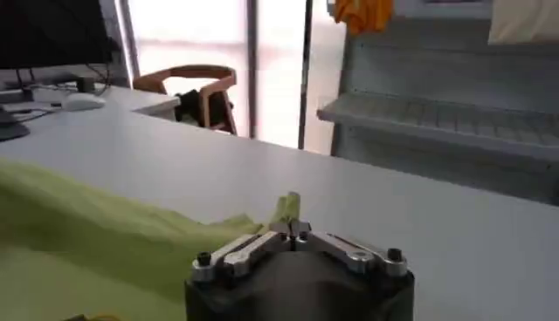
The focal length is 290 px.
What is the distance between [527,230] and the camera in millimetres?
372

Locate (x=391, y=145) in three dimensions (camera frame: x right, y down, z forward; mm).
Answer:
(513, -99, 1364)

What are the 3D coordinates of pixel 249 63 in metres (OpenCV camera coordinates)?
(-0.217, -0.666, 1.869)

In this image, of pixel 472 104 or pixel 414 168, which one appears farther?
pixel 414 168

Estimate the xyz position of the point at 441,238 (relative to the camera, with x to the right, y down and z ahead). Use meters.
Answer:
(0.195, 0.089, 0.353)

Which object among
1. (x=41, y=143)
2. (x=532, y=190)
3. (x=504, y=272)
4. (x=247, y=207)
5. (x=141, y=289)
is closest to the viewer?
(x=141, y=289)

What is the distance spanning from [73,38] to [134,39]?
1.515 m

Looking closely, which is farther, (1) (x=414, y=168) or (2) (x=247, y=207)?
(1) (x=414, y=168)

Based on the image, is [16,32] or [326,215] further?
[16,32]

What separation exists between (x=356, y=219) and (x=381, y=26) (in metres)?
0.748

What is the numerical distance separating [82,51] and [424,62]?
1.327m

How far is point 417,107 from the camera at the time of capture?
1.151m

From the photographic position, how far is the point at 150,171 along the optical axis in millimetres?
493

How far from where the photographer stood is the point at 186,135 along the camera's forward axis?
2.156 ft

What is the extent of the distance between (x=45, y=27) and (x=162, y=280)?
1.109 m

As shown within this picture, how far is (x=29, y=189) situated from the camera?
0.284m

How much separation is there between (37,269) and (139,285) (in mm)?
105

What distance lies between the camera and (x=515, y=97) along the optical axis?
43.57 inches

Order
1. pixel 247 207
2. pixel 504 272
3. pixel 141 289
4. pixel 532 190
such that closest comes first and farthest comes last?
pixel 141 289, pixel 504 272, pixel 247 207, pixel 532 190

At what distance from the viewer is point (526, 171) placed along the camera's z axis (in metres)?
1.147

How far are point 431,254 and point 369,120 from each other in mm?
757

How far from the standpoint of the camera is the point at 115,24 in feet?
7.590

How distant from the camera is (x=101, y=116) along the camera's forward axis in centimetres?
78.1
